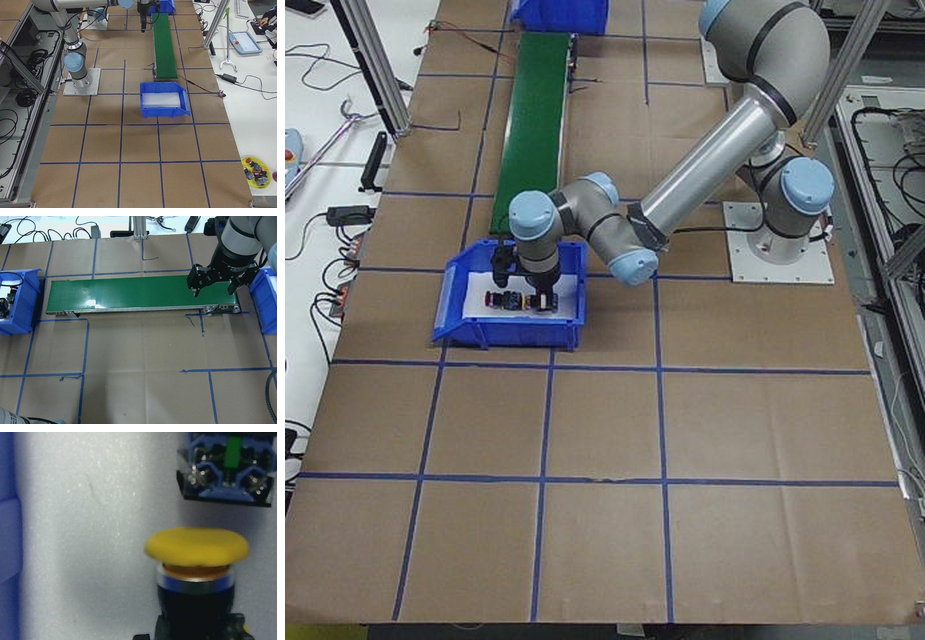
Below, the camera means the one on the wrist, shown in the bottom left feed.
What depth would a depth sensor at the camera report for the yellow button at x=197, y=546? Answer in a sentence.
In camera coordinates, the yellow button at x=197, y=546 has a depth of 12.8 cm.
Camera-to-spot at pixel x=8, y=493 range? Answer in a sentence.
The distance from the camera to the spot at pixel x=8, y=493 is 15.1 cm.
Distance of the spot at pixel x=20, y=506 from the lens? Answer in a sentence.
The spot at pixel x=20, y=506 lies at roughly 15.9 cm from the camera.
How far is the spot at pixel x=162, y=507 from me, looking through this camera? Answer in a sentence.
Measured from the camera, the spot at pixel x=162, y=507 is 15.6 cm away.
What depth does the camera see the spot at pixel x=234, y=484 at? Answer in a sentence.
The estimated depth of the spot at pixel x=234, y=484 from the camera is 12.4 cm.
